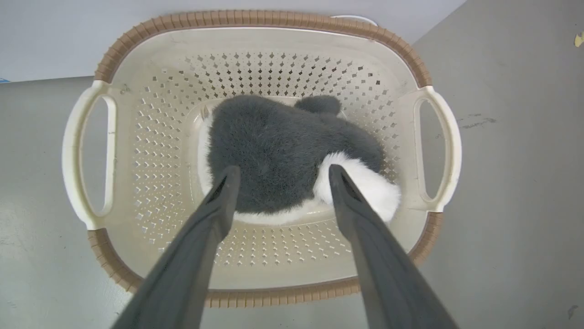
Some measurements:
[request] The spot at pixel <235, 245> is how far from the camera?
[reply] 25.9 centimetres
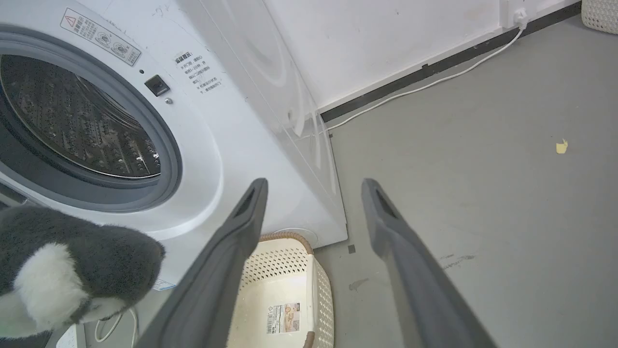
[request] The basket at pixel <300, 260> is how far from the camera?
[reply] 52.3 centimetres
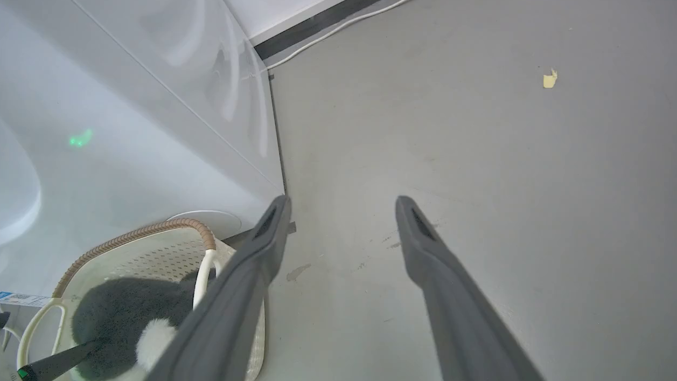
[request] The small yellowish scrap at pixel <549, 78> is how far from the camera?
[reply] 43.5 centimetres
